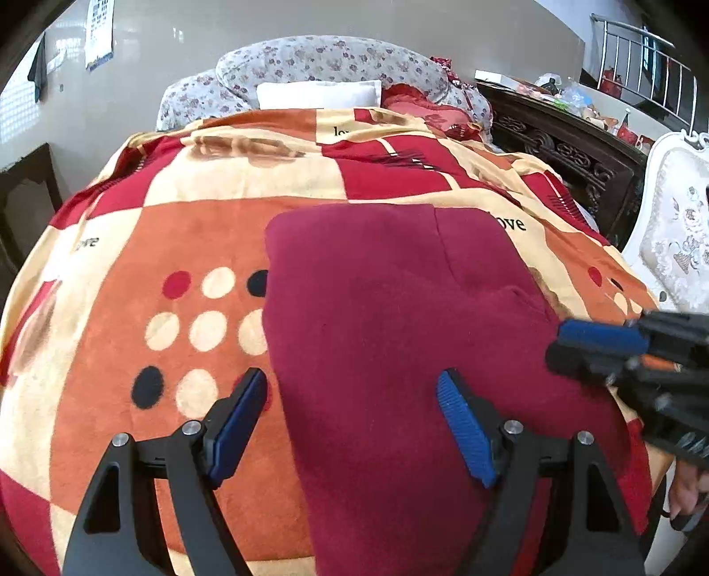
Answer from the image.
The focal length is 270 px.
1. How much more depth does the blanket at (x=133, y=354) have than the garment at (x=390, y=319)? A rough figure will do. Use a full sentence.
Measured from the camera, the blanket at (x=133, y=354) sits behind the garment at (x=390, y=319) by 3 cm.
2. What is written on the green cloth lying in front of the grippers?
That cloth is maroon, with no visible writing.
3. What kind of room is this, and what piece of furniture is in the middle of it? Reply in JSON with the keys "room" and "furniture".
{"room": "bedroom", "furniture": "bed"}
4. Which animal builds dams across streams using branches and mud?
The beaver
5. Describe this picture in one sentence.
Black gripper jaws with blue pads reach toward a plain dark red piece of fabric spread on a bed with a colourful patterned cover.
